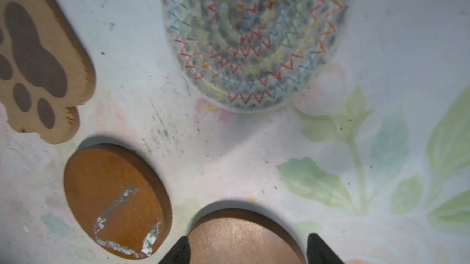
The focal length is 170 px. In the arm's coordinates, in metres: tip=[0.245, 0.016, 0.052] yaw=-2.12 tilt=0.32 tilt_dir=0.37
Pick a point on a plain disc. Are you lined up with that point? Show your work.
Plain disc: at (244, 259)
Going straight down, the gripper lands at: (259, 197)
Error right in the picture ≈ -0.010 m
Error up in the picture ≈ -0.047 m
Picture right, in the arm's axes = (cos(yaw), sin(yaw)) = (cos(-2.12), sin(-2.12)) = (-0.522, -0.853)
Picture up, in the arm's axes = (-sin(yaw), cos(yaw)) = (0.853, -0.522)
Move = error right × picture right + error up × picture up = -0.010 × (-0.522, -0.853) + (-0.047) × (0.853, -0.522) = (-0.035, 0.033) m
Goal = tip + move = (0.245, 0.016) + (-0.035, 0.033) = (0.210, 0.049) m
Length of the move = √((-0.035)² + 0.033²) = 0.048 m
Lined up (within 0.02 m)? 0.048 ≥ 0.02, so no
